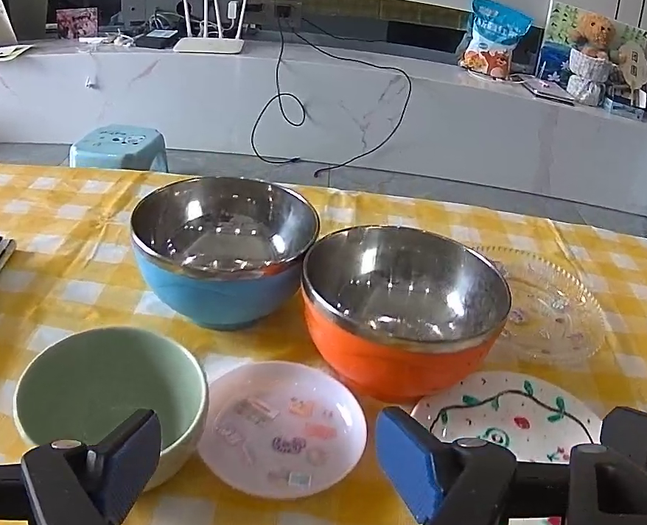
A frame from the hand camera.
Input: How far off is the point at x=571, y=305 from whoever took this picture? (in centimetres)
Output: I'd say 43.9cm.
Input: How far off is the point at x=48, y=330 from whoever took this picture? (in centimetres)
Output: I'd say 34.6cm.
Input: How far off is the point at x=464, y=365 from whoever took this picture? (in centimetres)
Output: I'd say 30.2cm.
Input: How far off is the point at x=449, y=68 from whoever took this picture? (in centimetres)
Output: I'd say 160.9cm.
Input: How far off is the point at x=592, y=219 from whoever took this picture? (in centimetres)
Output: I'd say 157.0cm.
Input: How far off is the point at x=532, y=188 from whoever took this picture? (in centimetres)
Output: I'd say 163.4cm.
